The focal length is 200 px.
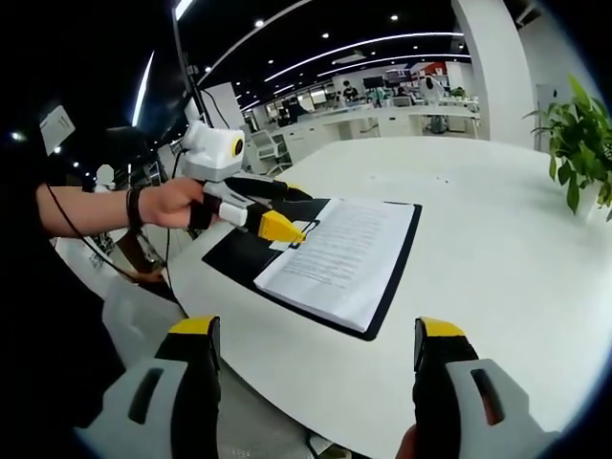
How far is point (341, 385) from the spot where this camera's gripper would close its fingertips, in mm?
126

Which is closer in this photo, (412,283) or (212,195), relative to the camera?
(212,195)

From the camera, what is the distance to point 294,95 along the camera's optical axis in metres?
4.84

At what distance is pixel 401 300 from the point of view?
248 millimetres

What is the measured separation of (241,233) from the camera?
1.777 ft

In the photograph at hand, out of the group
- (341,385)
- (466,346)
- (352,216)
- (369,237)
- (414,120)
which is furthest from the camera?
(414,120)

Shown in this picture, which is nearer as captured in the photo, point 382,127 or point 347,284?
point 347,284

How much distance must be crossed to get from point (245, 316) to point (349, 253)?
0.21 metres

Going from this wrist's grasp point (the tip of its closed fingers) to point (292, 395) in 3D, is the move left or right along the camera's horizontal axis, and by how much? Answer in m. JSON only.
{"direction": "left", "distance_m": 0.030}

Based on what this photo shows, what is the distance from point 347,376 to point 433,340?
16.1cm

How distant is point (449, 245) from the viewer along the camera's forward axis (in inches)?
11.47

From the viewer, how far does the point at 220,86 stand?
3.56 metres

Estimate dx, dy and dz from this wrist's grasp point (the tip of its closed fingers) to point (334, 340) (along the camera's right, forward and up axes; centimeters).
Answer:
(2.2, 10.8, -7.5)

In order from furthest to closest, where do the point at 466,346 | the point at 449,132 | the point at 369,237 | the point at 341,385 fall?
1. the point at 449,132
2. the point at 369,237
3. the point at 341,385
4. the point at 466,346

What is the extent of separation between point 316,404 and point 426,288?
0.688 feet

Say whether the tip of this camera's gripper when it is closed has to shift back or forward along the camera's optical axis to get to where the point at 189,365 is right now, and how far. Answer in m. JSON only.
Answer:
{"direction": "back", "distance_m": 0.069}

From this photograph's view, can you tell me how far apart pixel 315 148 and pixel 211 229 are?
2.42 meters

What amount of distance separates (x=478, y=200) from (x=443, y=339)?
0.45 m

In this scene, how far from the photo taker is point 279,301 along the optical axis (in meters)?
0.31

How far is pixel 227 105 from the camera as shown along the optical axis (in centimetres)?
377.7

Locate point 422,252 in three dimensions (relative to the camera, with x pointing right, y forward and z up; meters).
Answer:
(0.180, 0.301, -0.031)

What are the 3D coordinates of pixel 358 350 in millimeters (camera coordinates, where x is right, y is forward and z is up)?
(54, 213, -141)

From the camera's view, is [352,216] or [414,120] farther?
[414,120]

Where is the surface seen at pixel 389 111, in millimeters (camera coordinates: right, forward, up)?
(1017, 2219, 1649)

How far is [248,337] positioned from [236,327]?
0.110 feet

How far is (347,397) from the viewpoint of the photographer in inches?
6.58

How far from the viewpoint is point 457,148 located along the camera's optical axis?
0.63 metres
